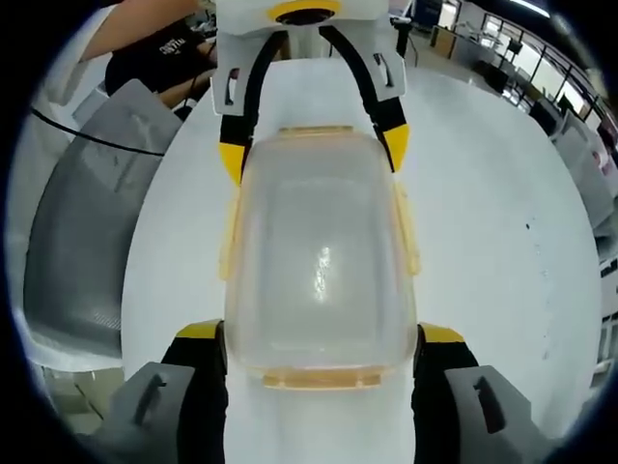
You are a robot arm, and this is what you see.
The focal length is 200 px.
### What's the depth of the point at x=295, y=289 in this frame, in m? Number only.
0.165

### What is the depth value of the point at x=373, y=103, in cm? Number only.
11.3

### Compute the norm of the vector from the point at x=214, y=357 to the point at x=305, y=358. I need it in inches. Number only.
3.0

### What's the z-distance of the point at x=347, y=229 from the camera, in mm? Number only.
182

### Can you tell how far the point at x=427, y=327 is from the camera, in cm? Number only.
13.0

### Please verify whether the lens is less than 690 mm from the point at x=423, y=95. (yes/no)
Yes.

